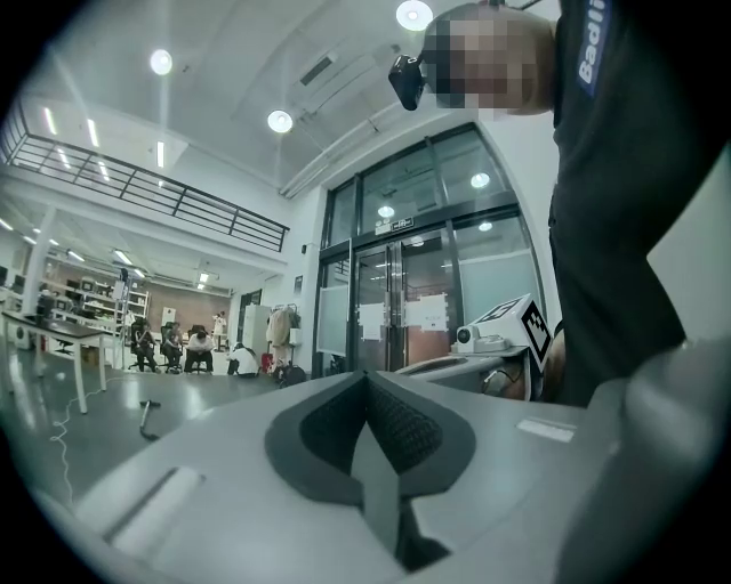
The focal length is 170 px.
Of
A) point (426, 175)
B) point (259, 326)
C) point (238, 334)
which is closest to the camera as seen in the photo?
point (426, 175)

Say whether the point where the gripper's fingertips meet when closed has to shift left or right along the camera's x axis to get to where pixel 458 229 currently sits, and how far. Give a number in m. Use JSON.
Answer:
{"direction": "right", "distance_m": 1.333}

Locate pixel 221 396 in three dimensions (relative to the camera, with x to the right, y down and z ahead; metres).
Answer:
(-2.270, 1.720, 1.975)

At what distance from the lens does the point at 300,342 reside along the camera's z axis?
3173 millimetres

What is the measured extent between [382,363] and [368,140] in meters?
4.392

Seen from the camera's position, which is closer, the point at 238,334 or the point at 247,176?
the point at 247,176

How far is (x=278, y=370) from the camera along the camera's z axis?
3.141 metres

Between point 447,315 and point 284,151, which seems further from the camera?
point 284,151

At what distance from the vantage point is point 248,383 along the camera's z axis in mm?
2756

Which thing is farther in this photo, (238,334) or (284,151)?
(238,334)

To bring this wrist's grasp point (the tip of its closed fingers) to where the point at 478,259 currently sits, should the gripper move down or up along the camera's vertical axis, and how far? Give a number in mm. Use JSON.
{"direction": "up", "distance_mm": 422}

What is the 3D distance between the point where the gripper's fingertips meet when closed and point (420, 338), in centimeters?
238.4

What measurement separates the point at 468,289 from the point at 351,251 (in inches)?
85.66

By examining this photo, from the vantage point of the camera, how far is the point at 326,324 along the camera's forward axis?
3.495 meters

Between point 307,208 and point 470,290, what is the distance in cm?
425.4

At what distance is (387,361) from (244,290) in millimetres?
6791

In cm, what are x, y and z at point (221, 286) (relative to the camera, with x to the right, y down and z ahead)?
(-694.6, -2.8, 691.4)

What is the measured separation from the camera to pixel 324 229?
4.130m

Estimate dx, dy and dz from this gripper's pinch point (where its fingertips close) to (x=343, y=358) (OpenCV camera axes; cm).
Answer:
(-43.2, 131.0, 303.1)

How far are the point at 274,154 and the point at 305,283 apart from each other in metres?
3.600

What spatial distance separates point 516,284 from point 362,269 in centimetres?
239.3

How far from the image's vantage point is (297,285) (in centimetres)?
378.5

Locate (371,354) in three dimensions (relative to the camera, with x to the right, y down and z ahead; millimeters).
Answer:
(102, 1086, 2696)

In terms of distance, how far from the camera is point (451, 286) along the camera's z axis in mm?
2145

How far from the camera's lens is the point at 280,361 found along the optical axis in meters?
3.351

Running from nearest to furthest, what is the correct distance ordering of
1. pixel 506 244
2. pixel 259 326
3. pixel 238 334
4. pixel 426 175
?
pixel 506 244 → pixel 426 175 → pixel 259 326 → pixel 238 334

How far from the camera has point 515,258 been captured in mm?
1735
